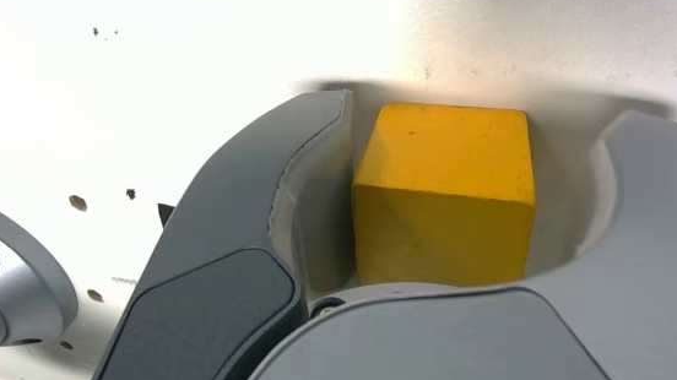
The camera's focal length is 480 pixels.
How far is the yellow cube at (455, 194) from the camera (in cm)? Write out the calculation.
Real size ≈ 4.0 cm
Edges: (352, 193), (535, 195)
Apparent size = √((535 - 352)² + (195 - 193)²) = 183 px
Depth = focal length · real size / apparent size = 480 · 4.0 / 183 = 10.5 cm
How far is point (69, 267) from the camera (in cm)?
23.7
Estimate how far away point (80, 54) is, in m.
0.16
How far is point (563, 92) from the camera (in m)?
0.13
